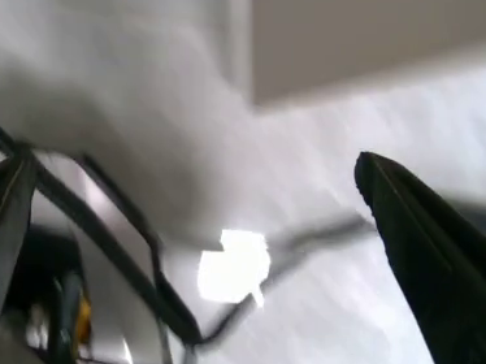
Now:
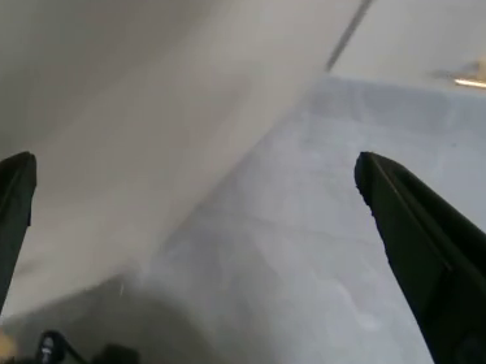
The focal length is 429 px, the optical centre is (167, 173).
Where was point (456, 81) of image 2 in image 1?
out of view
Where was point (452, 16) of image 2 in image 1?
out of view
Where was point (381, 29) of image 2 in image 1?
out of view
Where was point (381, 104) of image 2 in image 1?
out of view
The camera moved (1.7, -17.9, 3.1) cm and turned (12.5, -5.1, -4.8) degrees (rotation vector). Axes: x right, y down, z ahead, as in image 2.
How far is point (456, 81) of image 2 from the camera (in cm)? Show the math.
In image 1: out of view, so can't triangulate
Depth by eye ≈ 52.7 cm
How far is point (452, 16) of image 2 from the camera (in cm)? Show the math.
In image 1: out of view, so can't triangulate
Depth by eye ≈ 40.2 cm
